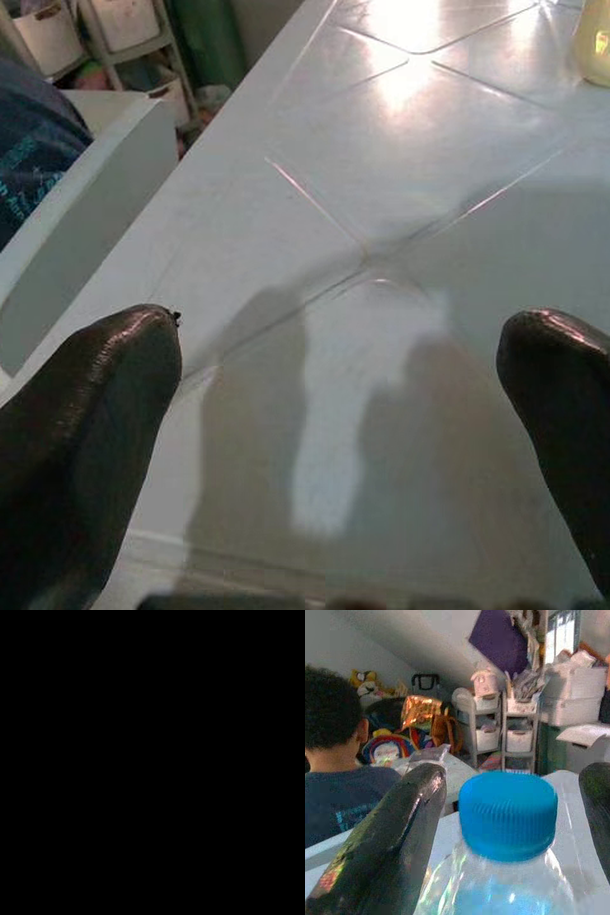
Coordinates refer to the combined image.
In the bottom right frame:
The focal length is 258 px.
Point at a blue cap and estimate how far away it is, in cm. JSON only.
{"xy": [506, 813], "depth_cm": 6.9}
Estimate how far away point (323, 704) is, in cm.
55.6
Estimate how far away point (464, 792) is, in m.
0.077
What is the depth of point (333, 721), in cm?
57.0
